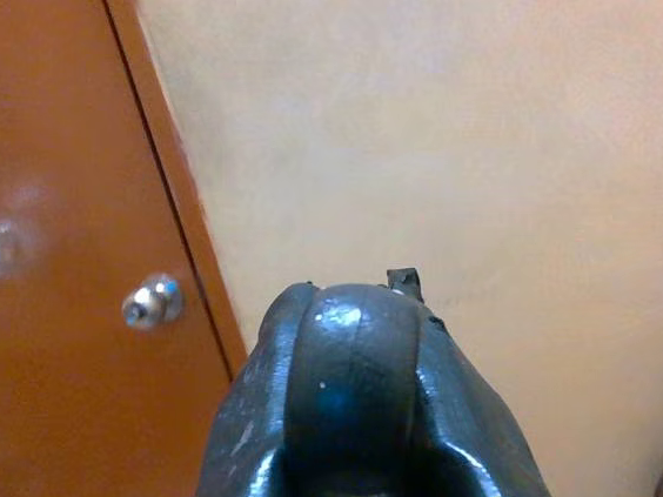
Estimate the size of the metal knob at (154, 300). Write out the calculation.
Physical size ~ 7.9 cm
Edges: (122, 313), (180, 291)
Size in pixels = sqrt((180 - 122)**2 + (313 - 291)**2) = 62 px
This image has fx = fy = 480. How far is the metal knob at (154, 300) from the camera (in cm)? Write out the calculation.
Depth = focal length * physical size / size in pixels = 480 * 7.9 / 62 = 61.2 cm
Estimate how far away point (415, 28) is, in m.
0.449
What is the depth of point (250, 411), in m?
0.064
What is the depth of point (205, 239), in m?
0.568
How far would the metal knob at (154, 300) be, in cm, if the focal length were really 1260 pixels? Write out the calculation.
Depth = focal length * physical size / size in pixels = 1260 * 7.9 / 62 = 160.5 cm
